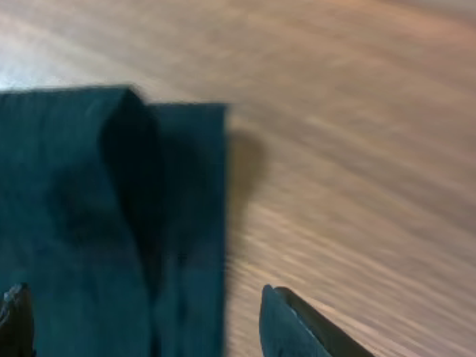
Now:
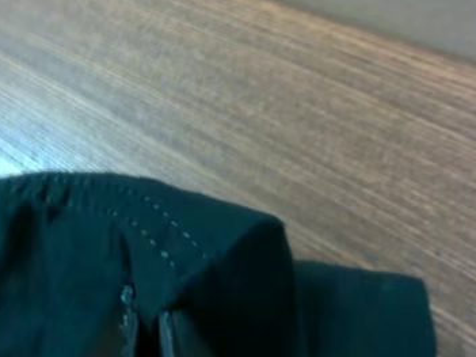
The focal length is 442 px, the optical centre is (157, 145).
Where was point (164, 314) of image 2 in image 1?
on the gripper
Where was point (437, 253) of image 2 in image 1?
[255, 94]
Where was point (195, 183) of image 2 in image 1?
[110, 72]
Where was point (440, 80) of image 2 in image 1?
out of view
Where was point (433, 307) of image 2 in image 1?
[250, 124]
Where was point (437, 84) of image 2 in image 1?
out of view
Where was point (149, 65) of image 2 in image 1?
out of view
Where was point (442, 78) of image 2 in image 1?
out of view
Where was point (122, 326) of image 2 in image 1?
on the gripper
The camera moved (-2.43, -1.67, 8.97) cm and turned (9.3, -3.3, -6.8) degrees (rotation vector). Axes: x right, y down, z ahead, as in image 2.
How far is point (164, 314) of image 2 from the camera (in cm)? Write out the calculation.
Same point in image 1: it moves with the camera, so can't triangulate
Estimated depth ≈ 7.7 cm
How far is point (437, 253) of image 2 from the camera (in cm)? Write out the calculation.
Same point in image 1: (255, 94)
Lens distortion: small
With the camera's turn undone = (255, 94) rotated by (-9.3, 3.3, 6.8) degrees = (283, 179)
Disparity in x = 283 − 437 = -154 px
Pixels from centre = 283 − 157 = 126 px
Depth = (focal length × move right − pixels from centre × move ahead) ÷ disparity = (442 × (-2.43) − 126 × 8.97) ÷ (-154) = (-1074.06 − 1130.22) ÷ (-154) = -2204.28 ÷ (-154) = 14.3 cm
